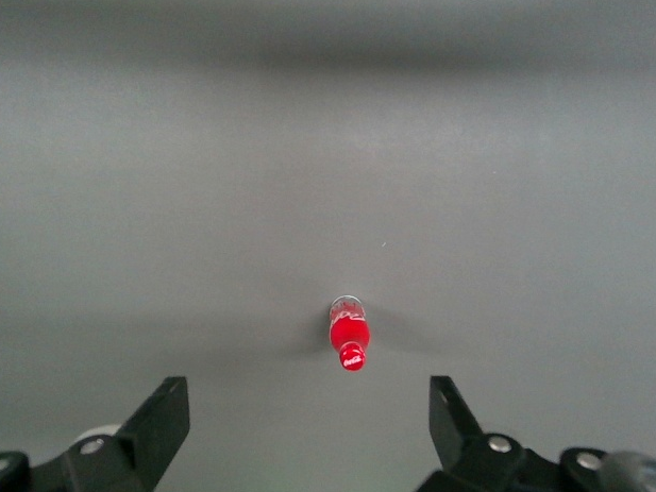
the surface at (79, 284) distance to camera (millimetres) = 641
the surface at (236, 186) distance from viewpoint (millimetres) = 614
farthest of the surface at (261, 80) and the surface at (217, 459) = surface at (217, 459)
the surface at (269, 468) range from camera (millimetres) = 696
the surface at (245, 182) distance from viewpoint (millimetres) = 614
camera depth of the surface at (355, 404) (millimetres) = 668
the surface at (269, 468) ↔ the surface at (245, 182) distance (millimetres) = 463
